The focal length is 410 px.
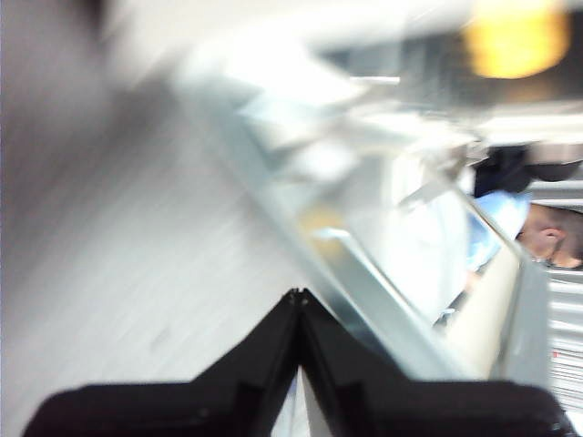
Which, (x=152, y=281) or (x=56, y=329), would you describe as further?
(x=152, y=281)

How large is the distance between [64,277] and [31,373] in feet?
0.11

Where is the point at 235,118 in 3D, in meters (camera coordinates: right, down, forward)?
(-0.032, -0.052, 0.212)

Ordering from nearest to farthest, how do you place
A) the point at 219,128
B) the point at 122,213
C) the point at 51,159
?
the point at 51,159 < the point at 122,213 < the point at 219,128

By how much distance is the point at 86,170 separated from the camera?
0.498 ft

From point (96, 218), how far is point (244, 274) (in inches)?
3.85

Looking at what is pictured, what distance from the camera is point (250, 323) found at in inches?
9.70

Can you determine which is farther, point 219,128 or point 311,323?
point 219,128

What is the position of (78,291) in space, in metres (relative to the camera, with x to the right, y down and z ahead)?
(-0.081, 0.027, 0.154)

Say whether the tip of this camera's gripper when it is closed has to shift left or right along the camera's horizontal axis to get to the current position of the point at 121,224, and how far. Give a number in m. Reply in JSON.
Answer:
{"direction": "left", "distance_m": 0.072}

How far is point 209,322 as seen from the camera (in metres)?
0.22

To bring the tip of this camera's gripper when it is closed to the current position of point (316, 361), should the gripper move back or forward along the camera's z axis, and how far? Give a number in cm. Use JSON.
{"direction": "back", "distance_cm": 3.4}

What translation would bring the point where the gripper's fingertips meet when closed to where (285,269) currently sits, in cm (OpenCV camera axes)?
(-0.9, 0.4, 15.1)

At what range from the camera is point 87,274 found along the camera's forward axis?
0.16 metres

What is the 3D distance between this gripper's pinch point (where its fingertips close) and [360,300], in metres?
0.04

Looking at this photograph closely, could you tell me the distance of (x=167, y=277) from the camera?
0.620 ft

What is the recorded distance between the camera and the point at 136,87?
16.6cm

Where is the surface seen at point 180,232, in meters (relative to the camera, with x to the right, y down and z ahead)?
(-0.055, 0.006, 0.194)

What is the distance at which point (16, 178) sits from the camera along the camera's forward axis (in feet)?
0.43

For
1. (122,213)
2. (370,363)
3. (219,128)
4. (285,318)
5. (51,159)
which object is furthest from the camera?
(219,128)

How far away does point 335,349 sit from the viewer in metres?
0.09

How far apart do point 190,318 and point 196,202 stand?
57 millimetres

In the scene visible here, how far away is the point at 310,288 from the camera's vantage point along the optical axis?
0.30 meters

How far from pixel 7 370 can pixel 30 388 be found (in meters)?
0.01

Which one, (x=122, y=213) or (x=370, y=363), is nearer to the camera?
(x=370, y=363)

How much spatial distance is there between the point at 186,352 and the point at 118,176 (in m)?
0.09
